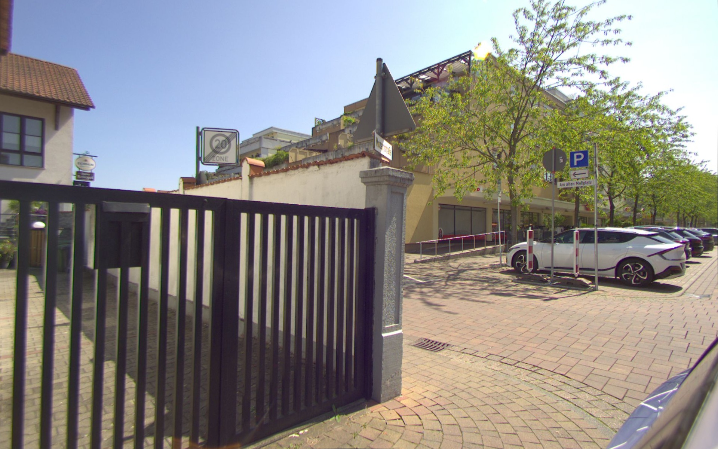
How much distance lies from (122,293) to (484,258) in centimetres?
1399

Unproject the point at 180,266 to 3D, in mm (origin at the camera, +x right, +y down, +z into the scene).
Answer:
(-3107, 794, 6632)

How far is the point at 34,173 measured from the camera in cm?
1659

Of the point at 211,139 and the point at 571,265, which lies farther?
the point at 571,265

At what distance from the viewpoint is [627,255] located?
10036 millimetres

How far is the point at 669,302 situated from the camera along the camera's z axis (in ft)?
24.8

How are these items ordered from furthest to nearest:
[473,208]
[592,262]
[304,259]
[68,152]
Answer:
[473,208] > [68,152] > [592,262] > [304,259]

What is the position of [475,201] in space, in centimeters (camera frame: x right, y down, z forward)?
(778, -116, 2383)

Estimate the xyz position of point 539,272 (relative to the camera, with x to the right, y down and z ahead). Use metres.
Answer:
(6.12, 1.66, 12.26)

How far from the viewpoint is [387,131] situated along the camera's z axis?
3713 mm

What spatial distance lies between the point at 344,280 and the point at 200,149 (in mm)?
5467

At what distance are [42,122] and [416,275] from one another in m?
18.0

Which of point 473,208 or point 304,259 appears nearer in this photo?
point 304,259

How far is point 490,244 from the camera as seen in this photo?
2266 cm

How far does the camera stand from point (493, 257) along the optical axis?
691 inches

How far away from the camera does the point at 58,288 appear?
948 centimetres

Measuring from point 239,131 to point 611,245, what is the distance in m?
10.2

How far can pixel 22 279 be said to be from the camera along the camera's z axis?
433 inches

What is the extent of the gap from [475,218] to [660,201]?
894 inches

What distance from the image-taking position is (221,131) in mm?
6867

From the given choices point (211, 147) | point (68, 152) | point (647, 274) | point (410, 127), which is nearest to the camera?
point (410, 127)

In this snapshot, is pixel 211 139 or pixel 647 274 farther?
pixel 647 274

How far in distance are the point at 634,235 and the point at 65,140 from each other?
74.6 ft
